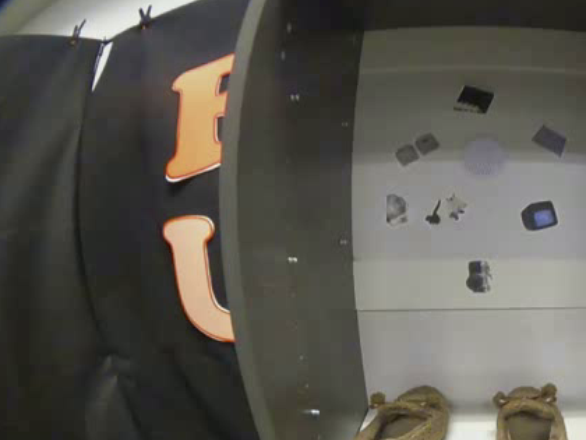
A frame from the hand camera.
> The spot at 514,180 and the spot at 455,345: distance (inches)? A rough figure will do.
Somewhere around 10 inches.
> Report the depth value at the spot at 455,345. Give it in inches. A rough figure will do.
The camera is 22 inches from the spot at 455,345.
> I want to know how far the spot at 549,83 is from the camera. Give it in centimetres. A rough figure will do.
Around 52 centimetres.
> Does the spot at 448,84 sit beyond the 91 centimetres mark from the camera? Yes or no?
no
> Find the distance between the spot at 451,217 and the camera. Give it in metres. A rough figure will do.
Close to 0.56 metres.
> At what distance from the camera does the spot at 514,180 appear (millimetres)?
I'd estimate 537 millimetres.
